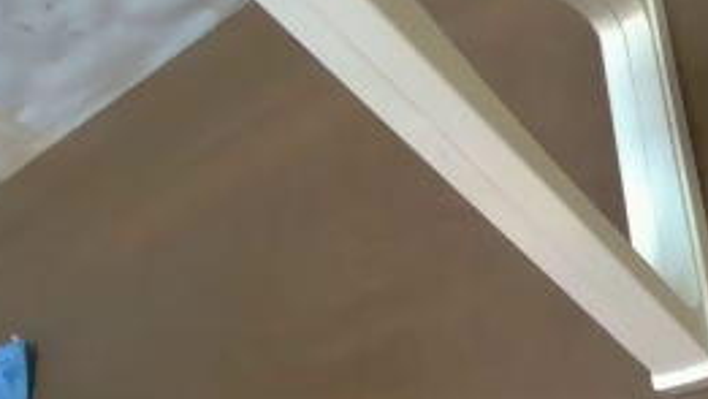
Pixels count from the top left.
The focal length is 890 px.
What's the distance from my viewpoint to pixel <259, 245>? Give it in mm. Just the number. 490
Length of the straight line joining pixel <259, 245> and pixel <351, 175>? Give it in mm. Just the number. 70
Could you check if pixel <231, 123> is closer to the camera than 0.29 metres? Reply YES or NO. NO.
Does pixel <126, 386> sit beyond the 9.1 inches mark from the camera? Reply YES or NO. YES.
